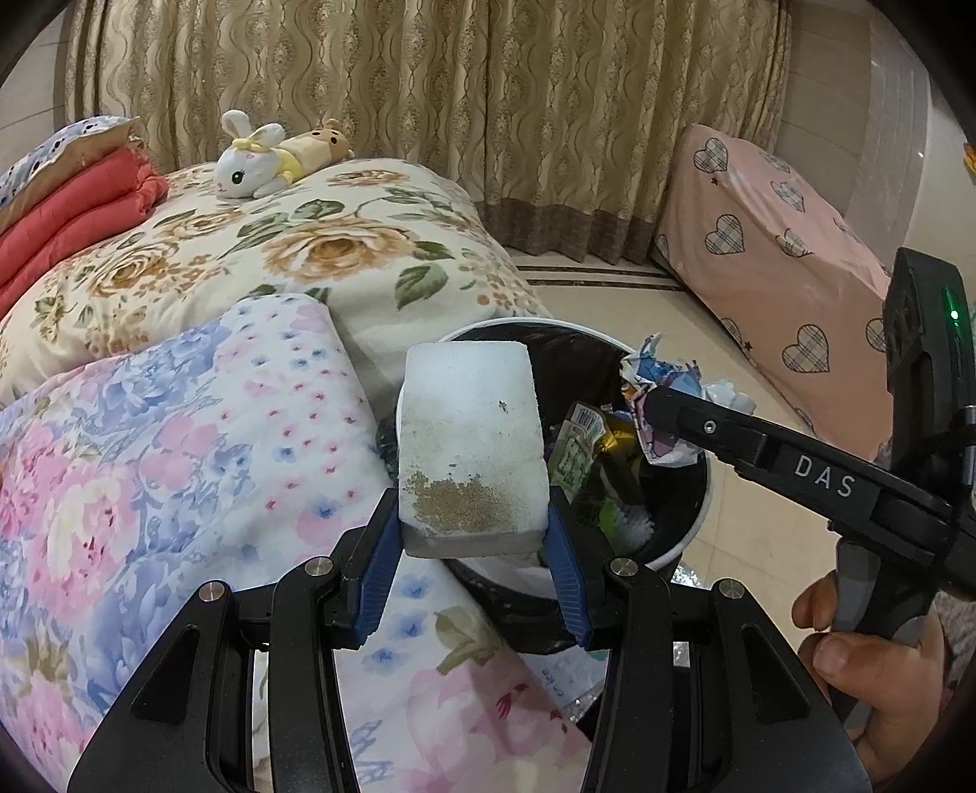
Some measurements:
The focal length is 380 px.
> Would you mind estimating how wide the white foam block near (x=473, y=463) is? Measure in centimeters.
4.6 centimeters
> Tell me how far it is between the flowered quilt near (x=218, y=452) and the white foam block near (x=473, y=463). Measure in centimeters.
20.0 centimeters
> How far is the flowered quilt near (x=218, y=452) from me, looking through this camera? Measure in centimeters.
21.5 centimeters
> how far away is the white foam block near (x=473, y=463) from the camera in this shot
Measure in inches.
4.5 inches
